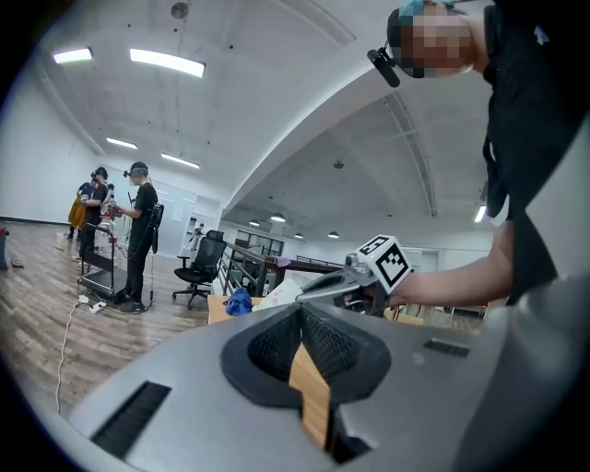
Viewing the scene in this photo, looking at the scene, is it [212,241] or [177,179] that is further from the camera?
[177,179]

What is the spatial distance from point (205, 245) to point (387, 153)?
382.8 cm

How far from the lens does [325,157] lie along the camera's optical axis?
2.828 m

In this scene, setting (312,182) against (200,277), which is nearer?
(200,277)

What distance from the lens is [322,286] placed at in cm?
27.2

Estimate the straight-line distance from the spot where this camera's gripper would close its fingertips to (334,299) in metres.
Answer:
0.117

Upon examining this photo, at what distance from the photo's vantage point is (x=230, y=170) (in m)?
4.578

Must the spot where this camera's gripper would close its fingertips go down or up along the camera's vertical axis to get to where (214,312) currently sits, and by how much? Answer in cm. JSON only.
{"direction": "down", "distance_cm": 30.2}

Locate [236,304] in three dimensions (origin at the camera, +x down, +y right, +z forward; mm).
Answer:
(326, -280, 562)

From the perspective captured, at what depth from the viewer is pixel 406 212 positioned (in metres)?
3.988

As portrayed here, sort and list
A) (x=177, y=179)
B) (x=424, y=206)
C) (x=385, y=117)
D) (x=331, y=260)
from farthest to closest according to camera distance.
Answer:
(x=331, y=260)
(x=177, y=179)
(x=424, y=206)
(x=385, y=117)

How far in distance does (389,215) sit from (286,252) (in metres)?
4.570

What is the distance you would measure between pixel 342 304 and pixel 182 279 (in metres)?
2.224

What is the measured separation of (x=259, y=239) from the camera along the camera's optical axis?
612.9 centimetres

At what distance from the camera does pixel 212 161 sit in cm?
420.8

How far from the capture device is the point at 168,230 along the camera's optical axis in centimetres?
364.3

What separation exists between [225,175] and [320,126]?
5139mm

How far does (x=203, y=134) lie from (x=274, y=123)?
226.1 centimetres

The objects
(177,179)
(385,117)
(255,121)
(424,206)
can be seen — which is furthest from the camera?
(177,179)

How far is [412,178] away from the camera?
8.471 feet

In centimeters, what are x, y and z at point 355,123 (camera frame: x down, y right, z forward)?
(-187.0, 97.2, 187.4)

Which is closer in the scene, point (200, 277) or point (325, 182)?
point (200, 277)

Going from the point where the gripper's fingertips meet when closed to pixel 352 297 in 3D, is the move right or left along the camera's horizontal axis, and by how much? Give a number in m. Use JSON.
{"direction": "right", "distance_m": 0.083}

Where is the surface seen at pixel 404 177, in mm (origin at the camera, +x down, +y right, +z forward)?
(-1326, 2511, 2667)

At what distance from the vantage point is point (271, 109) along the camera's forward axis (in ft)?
7.262

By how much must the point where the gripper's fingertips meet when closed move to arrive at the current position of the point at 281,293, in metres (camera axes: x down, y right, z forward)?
(0.056, -0.037, 0.129)

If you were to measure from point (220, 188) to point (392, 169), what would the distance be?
5631mm
